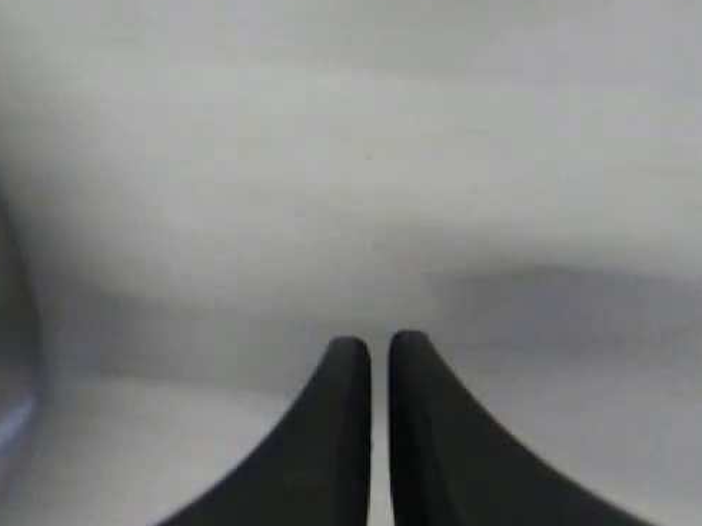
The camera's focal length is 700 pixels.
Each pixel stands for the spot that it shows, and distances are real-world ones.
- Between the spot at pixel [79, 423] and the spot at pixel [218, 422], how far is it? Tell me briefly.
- 35 millimeters
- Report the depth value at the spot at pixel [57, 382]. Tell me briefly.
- Roughly 170 millimeters from the viewpoint.
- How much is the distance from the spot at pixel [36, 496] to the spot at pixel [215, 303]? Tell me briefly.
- ~74 millimeters
